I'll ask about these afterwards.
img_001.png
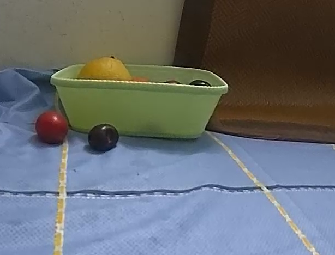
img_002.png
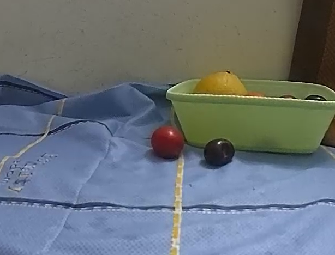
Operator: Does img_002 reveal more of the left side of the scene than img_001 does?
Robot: yes
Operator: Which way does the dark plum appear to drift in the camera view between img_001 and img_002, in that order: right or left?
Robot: right
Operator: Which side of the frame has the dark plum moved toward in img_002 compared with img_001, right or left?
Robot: right
